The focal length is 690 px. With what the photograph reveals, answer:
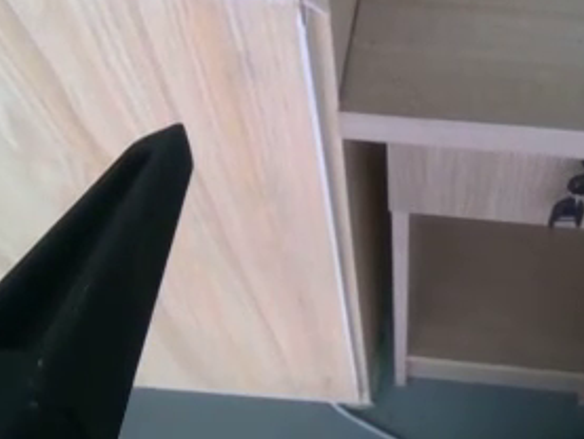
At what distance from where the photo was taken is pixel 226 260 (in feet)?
1.98

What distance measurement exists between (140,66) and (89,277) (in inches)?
12.35

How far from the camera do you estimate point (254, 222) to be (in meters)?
0.53

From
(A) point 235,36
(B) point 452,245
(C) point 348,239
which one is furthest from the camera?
(B) point 452,245

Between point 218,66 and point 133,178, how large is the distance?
0.902 ft

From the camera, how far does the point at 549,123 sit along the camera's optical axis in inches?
15.66

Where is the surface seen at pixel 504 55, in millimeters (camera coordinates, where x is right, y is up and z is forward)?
(136, 104, 428)

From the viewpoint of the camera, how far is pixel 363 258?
621 millimetres

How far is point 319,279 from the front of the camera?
24.00 inches

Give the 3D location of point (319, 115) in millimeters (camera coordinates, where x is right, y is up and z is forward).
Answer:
(17, 60, 405)

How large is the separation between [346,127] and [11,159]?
0.23 m

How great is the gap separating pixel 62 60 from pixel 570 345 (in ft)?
2.48

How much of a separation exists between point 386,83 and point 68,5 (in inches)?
7.24

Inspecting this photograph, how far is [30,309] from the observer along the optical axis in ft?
0.31

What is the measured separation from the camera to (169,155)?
125 millimetres

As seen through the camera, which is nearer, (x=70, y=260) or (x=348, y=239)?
(x=70, y=260)

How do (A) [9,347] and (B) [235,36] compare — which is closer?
(A) [9,347]

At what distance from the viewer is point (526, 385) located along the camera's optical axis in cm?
97.0

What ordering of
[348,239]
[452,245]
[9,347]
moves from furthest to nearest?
1. [452,245]
2. [348,239]
3. [9,347]

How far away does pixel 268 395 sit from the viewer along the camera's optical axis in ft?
3.17

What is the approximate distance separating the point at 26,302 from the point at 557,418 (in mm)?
996

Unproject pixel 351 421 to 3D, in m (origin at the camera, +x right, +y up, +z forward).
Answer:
(0.087, -0.284, 1.004)

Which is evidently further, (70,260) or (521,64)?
(521,64)
